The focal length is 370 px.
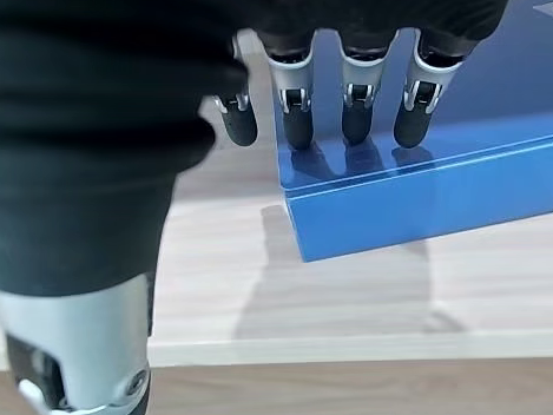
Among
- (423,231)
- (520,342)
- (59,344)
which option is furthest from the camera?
(423,231)

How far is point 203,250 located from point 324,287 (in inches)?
2.80

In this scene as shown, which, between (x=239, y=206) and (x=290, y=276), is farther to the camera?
(x=239, y=206)

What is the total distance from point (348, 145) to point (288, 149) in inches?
1.10

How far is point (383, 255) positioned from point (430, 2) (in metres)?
0.125

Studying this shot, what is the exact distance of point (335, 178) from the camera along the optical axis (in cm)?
15.3

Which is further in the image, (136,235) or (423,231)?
(423,231)

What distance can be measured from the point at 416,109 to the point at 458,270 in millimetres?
77

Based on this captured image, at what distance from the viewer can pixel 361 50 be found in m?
0.121

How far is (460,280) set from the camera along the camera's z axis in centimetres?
16.3

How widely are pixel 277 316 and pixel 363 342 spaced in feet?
0.128

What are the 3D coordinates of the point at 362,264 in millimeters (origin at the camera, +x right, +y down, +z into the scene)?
(41, 28, 177)

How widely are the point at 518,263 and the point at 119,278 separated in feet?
0.550

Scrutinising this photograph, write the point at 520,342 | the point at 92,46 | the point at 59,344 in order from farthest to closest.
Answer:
the point at 520,342 > the point at 59,344 > the point at 92,46

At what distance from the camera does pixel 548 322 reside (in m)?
0.141

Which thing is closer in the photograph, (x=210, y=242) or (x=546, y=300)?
(x=546, y=300)

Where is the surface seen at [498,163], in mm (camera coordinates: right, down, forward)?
(91, -18, 152)

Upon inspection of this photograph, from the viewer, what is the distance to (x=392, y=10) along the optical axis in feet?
0.242

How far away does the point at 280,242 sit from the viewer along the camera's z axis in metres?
0.198

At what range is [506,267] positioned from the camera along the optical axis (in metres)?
0.163

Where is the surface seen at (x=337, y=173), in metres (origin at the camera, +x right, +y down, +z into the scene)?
(0.025, -0.014, 0.156)

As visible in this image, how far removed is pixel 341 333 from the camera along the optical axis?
154 millimetres

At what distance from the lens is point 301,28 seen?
3.25 inches
